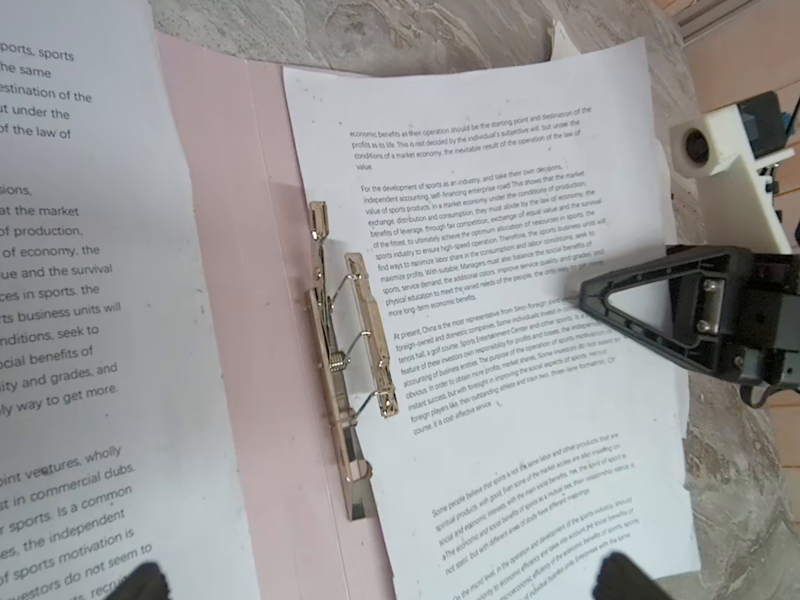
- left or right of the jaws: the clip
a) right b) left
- b)
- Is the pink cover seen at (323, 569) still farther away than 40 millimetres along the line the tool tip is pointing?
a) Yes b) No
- a)
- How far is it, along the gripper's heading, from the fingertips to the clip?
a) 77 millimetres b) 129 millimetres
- b)
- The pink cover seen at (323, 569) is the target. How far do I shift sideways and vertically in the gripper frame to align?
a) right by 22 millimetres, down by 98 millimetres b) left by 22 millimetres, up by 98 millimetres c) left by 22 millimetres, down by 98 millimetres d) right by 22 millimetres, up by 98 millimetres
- c)
